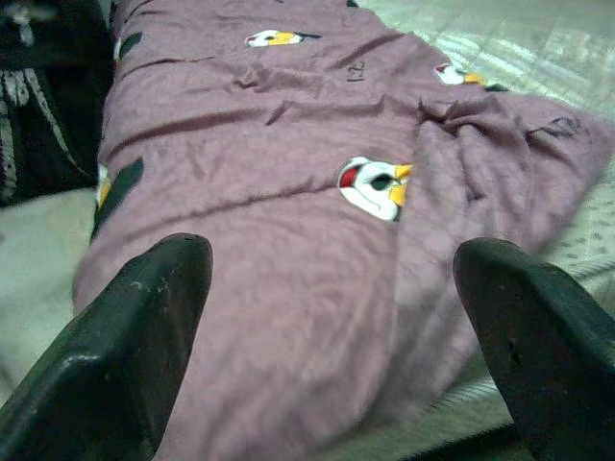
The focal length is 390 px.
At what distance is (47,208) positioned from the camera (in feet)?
3.325

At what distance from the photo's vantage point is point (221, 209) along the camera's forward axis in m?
0.325

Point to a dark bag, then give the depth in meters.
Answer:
[37, 106], 0.919 meters

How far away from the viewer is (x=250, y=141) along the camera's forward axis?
0.413m

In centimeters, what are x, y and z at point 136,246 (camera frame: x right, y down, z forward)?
(-13.6, 1.3, 30.6)

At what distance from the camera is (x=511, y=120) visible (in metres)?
0.303

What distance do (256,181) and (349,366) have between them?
0.205m

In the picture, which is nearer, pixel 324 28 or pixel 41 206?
pixel 324 28

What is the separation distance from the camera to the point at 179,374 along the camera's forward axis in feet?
0.269

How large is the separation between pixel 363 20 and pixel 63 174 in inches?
32.91

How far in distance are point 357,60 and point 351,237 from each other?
1.353 feet

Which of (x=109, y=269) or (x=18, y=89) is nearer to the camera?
(x=109, y=269)

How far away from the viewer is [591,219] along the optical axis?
1.161 ft

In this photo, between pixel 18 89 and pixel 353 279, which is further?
pixel 18 89

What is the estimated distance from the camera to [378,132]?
0.430 m

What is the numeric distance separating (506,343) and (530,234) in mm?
221

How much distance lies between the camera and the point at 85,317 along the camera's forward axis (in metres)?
0.062

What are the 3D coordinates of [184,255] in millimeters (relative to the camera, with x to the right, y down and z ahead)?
(-27, 6, 85)
